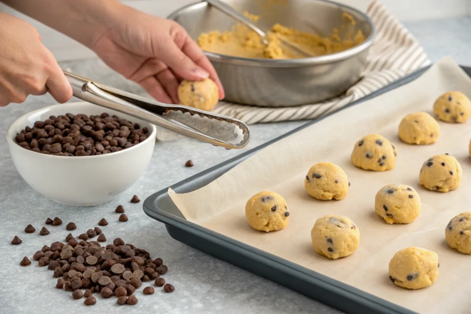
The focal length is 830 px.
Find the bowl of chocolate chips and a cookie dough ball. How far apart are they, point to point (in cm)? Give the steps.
Bowl of chocolate chips: pixel (80, 151), depth ≈ 75.8 cm
Cookie dough ball: pixel (414, 268), depth ≈ 66.3 cm
Offset in the image plane ≈ 30.0 cm
Depth offset = 75.8 - 66.3 = 9.5 cm
Total distance = √(offset in the image plane² + depth offset²) = √(30.0² + 9.5²) = 31.5 cm
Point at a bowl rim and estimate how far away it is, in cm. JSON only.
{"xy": [64, 105], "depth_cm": 84.6}
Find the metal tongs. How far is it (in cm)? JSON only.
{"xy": [165, 113], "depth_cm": 72.8}
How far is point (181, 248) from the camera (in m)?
0.738
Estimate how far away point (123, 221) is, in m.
0.775
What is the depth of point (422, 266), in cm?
66.9
